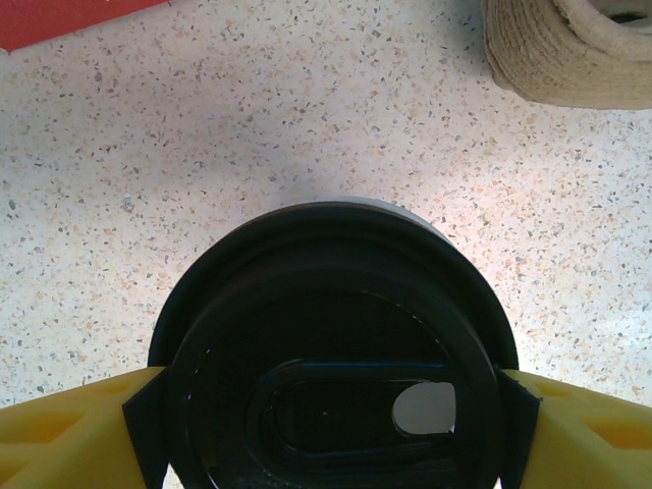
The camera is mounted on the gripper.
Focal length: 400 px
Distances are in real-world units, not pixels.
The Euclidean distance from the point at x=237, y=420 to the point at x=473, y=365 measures 5.2 cm.
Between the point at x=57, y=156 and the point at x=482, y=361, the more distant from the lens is the point at x=57, y=156.
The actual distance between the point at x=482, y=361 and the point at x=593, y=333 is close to 19.5 cm.
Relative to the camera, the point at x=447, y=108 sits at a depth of 22.0 cm.
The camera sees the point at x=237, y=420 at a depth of 8.7 cm.
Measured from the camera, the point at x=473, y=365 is 8.0 cm away.
